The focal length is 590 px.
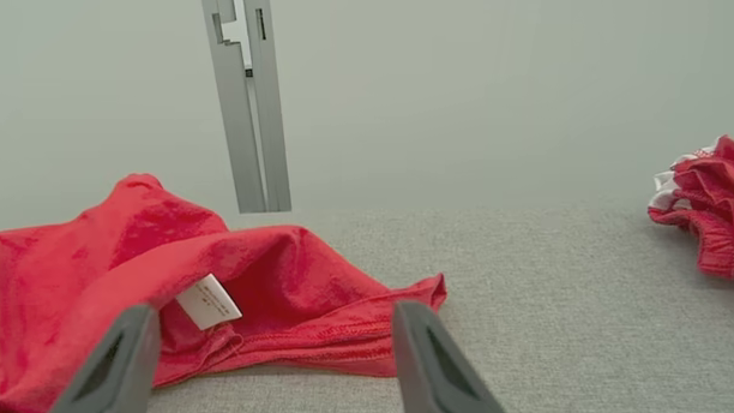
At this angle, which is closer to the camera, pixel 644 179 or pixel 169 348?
pixel 169 348

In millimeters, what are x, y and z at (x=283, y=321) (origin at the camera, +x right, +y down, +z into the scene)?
(-43, 59, 303)

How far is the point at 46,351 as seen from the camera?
0.240 metres

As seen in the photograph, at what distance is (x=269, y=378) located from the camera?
0.286 metres

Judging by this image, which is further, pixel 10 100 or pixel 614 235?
pixel 10 100

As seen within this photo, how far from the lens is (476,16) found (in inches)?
28.58

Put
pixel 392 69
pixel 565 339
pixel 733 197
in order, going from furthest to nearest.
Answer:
pixel 392 69, pixel 733 197, pixel 565 339

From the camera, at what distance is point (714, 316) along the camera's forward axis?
337 millimetres

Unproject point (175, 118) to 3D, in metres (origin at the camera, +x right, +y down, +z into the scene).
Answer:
(-0.253, -0.119, 0.772)

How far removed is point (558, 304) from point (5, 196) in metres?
0.799

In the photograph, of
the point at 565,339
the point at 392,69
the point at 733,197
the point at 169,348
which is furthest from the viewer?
the point at 392,69

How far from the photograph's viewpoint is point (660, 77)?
75.5cm

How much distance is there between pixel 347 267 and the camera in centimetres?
30.2

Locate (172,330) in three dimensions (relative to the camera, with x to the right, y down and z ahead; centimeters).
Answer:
(-9.6, 6.1, 28.0)

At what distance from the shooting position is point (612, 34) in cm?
73.6

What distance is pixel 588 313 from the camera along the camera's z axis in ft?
1.112

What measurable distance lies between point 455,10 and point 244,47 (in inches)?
9.75

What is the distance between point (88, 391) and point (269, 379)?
21.6cm

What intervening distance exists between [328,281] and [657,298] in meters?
0.184

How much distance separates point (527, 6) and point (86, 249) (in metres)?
0.579

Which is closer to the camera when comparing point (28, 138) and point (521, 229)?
point (521, 229)

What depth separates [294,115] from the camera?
2.536ft

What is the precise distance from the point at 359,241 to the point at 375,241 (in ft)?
0.038
